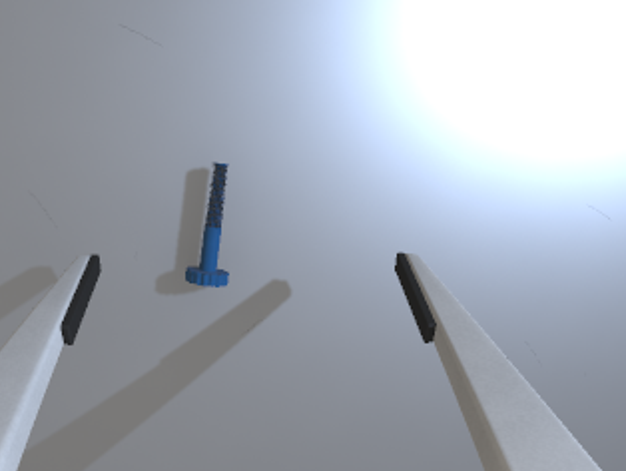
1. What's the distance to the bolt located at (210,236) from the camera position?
Looks like 16.4 centimetres.
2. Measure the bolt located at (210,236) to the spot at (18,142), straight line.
Around 6.0 centimetres.
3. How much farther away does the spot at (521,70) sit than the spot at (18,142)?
That's about 3.9 centimetres.
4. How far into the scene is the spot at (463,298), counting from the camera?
I'd estimate 19.7 centimetres.
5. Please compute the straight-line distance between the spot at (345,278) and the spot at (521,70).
Around 9.2 centimetres.
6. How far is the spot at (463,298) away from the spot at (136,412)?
~11.0 centimetres
